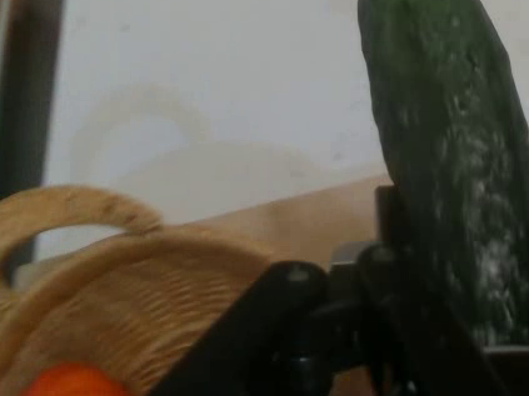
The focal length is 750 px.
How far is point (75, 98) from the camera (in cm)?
54.5
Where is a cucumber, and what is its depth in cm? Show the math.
Pixel: (450, 120)
Edges: (382, 151), (523, 117)
Size in pixels = √((523 − 382)² + (151 − 117)²) = 145 px
Physical size ≈ 3.1 cm
Distance from the camera = focal length × physical size ÷ size in pixels = 750 × 3.1 ÷ 145 = 16.0 cm
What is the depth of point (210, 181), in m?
0.49
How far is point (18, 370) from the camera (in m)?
0.42
